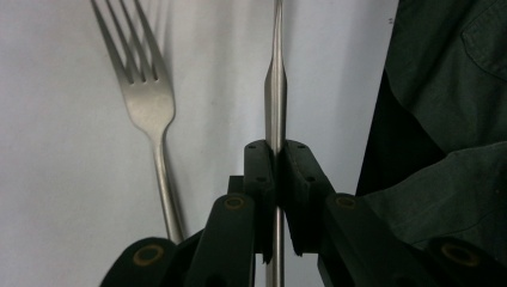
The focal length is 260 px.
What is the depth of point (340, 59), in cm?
14.1
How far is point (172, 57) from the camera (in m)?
0.131
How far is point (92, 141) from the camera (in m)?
0.130
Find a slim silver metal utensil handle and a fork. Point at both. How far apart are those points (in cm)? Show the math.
Slim silver metal utensil handle: pixel (275, 85), depth ≈ 9.7 cm
Fork: pixel (142, 79), depth ≈ 13.0 cm
Difference across the image ≈ 6.5 cm
Depth difference = 13.0 - 9.7 = 3.3 cm
Total distance = sqrt(difference across the image^2 + depth difference^2) = sqrt(6.5^2 + 3.3^2) = 7.3 cm
